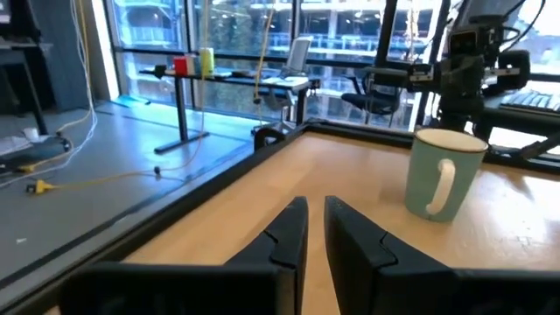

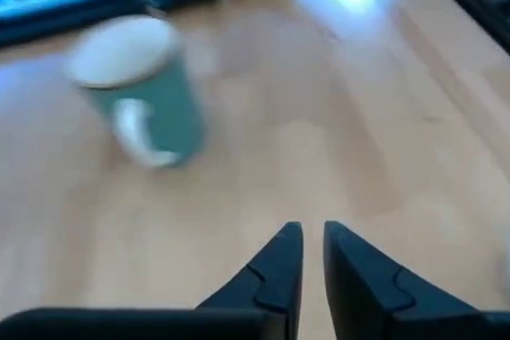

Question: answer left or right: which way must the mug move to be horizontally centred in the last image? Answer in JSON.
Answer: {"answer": "right"}

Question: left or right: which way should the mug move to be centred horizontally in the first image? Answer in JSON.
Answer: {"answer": "left"}

